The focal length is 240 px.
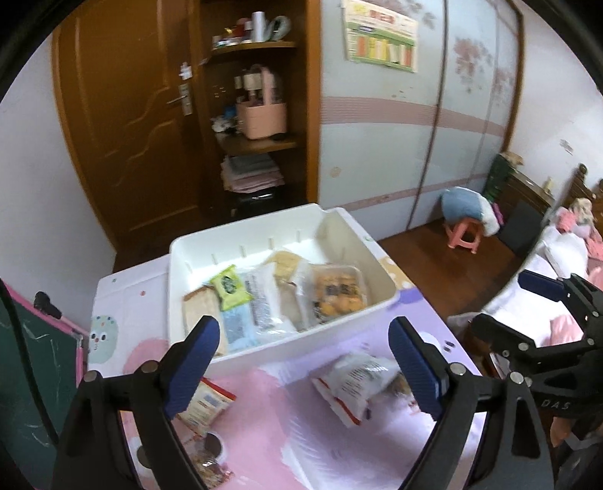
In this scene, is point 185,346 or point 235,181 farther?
point 235,181

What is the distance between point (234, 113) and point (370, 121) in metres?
0.71

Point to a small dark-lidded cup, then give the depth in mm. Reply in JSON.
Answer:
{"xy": [213, 448], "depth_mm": 208}

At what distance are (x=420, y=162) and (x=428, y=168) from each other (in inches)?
4.14

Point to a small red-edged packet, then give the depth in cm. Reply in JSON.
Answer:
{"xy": [205, 408], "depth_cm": 23.7}

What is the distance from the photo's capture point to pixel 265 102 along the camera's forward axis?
80.8 cm

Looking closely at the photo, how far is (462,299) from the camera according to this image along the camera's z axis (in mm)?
1147

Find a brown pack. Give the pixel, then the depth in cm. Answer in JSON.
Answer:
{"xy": [199, 307], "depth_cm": 31.7}

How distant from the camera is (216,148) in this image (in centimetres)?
125.9

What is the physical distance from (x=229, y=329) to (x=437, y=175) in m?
1.53

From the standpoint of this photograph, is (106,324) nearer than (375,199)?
Yes

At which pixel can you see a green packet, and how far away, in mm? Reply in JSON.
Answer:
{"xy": [229, 286], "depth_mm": 333}

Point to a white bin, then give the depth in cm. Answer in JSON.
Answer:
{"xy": [196, 246], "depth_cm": 40.4}

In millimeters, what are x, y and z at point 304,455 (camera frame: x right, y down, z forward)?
(4, 265, 208)

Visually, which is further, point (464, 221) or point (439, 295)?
point (464, 221)

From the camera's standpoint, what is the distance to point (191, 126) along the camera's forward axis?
3.664ft

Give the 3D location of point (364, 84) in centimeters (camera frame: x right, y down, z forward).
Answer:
(24.9, -63.9, 75.4)

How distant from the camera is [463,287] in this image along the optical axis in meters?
1.21

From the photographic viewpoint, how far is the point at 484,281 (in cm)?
122.8

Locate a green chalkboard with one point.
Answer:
(53, 373)

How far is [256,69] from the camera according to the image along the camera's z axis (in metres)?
0.74

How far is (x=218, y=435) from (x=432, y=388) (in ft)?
1.00

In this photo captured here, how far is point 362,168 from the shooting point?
1.04m
